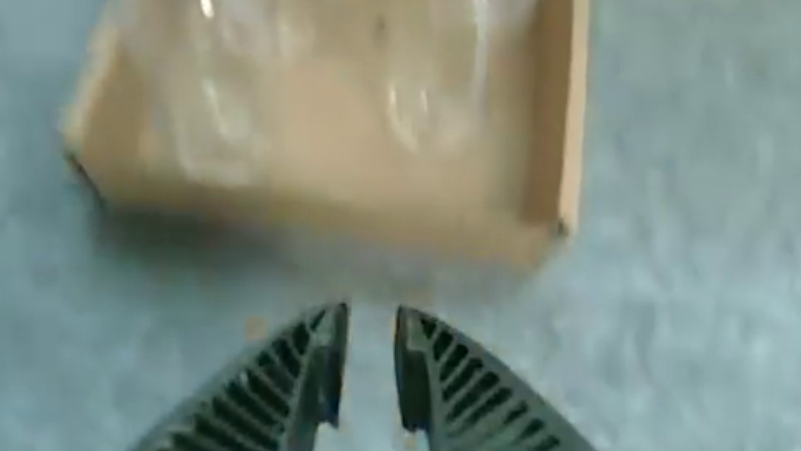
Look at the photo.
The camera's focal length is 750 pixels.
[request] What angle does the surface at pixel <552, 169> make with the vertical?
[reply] about 7°
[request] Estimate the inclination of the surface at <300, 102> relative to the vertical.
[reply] about 90°
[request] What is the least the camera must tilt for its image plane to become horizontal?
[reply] about 24°
